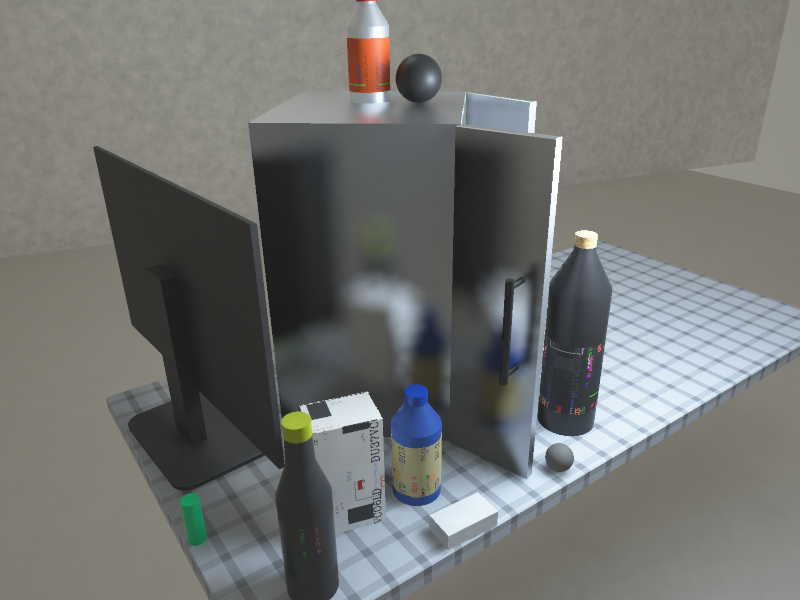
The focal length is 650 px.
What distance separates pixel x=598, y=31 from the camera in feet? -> 14.8 feet.
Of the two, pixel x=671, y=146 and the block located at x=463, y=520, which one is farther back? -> Pixel x=671, y=146.
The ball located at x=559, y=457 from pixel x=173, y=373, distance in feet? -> 1.8 feet.
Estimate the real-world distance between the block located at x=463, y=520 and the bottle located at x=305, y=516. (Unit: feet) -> 0.8 feet.
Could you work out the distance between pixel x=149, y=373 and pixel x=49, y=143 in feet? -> 5.9 feet.
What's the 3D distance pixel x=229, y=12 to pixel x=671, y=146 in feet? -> 11.4 feet.
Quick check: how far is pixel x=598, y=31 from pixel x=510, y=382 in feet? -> 14.2 feet.
